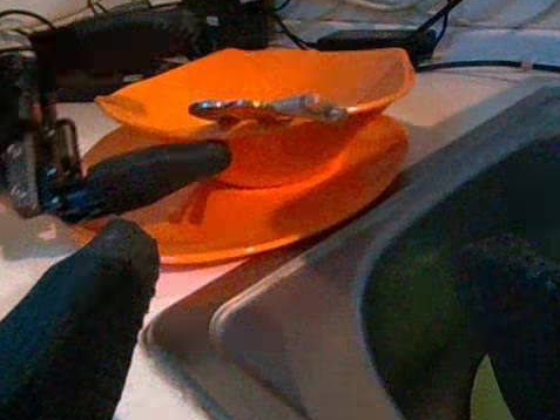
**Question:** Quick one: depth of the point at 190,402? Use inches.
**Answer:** 6.6 inches

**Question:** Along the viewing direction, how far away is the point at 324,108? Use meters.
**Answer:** 0.166 meters

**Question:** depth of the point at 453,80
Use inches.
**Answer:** 18.5 inches

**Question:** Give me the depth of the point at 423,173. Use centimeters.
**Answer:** 30.9 centimeters

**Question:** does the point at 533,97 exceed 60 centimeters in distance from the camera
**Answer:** No

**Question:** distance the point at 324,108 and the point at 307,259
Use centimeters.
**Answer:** 9.0 centimeters

